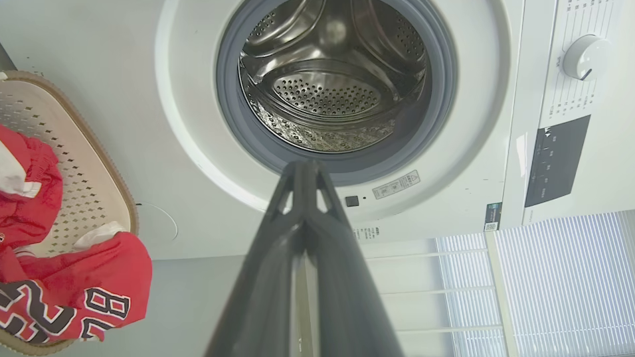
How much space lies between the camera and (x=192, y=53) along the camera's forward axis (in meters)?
0.44

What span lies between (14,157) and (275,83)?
59.4 centimetres

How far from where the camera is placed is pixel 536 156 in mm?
495

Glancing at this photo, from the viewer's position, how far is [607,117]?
465 millimetres

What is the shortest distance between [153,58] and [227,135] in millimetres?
153

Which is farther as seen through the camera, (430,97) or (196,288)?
(196,288)

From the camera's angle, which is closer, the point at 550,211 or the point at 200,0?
the point at 200,0

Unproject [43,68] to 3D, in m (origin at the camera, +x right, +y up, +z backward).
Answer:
(-0.404, 0.162, -0.454)

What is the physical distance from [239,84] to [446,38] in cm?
30.1

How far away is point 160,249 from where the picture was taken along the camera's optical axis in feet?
2.26

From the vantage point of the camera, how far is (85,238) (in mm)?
456

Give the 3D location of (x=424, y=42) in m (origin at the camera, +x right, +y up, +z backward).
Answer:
(0.145, 0.184, -0.421)

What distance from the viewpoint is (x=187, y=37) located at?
16.94 inches

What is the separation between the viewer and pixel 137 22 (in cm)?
40.2

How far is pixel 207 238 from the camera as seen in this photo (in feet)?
2.14

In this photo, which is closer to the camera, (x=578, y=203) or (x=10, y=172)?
(x=10, y=172)

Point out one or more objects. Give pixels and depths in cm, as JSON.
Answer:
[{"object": "white dial", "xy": [582, 56], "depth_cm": 38.8}]

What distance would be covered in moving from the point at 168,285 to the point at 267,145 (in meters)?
0.50
